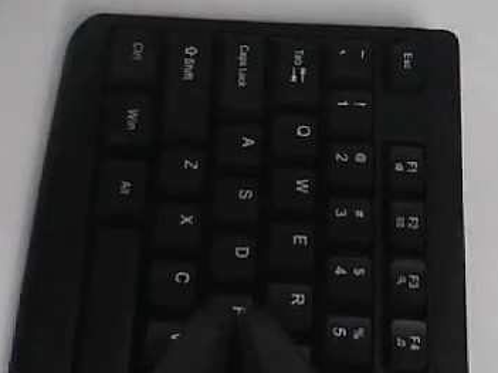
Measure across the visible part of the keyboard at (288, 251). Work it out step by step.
Real span: about 14.3 cm
Endpoints: (29, 250), (463, 252)
Span in the image = sqrt((463 - 29)^2 + (252 - 250)^2) = 434 px
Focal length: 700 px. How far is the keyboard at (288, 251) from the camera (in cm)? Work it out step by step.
Depth = focal length * real span / span in the image = 700 * 14.3 / 434 = 23.1 cm
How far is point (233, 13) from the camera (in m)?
0.265
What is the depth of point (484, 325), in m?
0.239
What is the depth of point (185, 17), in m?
0.251
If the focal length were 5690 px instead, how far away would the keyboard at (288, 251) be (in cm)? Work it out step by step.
Depth = focal length * real span / span in the image = 5690 * 14.3 / 434 = 187.5 cm
